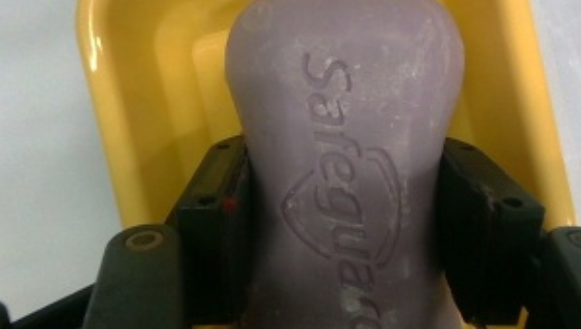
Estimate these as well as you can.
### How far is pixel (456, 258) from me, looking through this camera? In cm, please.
7.7cm.

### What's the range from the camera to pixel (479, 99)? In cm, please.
9.6cm.

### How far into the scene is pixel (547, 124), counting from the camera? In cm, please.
8.3cm.

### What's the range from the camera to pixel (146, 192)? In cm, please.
9.1cm.

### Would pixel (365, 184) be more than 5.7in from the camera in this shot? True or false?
False.

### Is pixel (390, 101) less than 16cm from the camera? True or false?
True.

